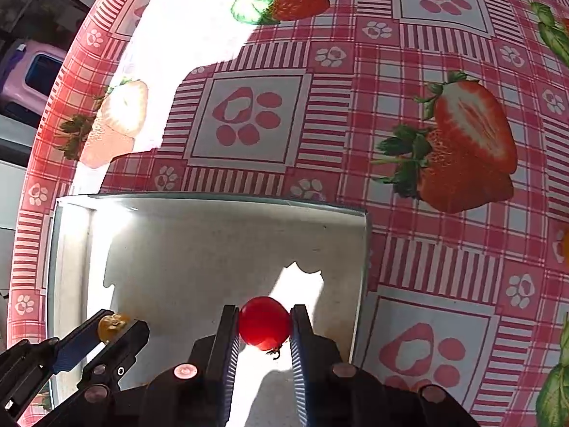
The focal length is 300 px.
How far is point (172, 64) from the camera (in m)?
0.205
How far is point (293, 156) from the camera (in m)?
0.161
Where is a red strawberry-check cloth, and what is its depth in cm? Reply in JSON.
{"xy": [260, 52], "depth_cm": 17.7}
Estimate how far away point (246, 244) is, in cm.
16.1
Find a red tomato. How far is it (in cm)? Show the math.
Pixel: (263, 321)
Endpoints: (242, 308), (286, 339)
Size in pixels = sqrt((286 - 242)^2 + (339 - 308)^2) = 54 px
Physical size ≈ 2.1 cm
Depth = focal length * physical size / size in pixels = 300 * 2.1 / 54 = 11.7 cm
